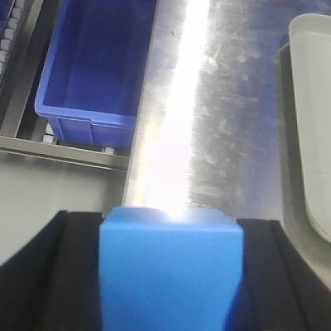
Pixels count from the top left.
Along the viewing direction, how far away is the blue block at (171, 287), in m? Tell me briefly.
From the lens, the blue block at (171, 287) is about 0.094 m away.
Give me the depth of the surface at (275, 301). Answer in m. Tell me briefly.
The distance from the camera to the surface at (275, 301) is 0.086 m.
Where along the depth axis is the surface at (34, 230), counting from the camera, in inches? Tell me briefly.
The surface at (34, 230) lies at roughly 41.3 in from the camera.
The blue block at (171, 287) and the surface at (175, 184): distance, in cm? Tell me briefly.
Between the blue block at (171, 287) and the surface at (175, 184), the distance is 21.0 cm.
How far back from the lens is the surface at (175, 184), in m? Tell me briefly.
From where the picture was taken, the surface at (175, 184) is about 0.303 m away.
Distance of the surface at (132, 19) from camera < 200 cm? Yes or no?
yes
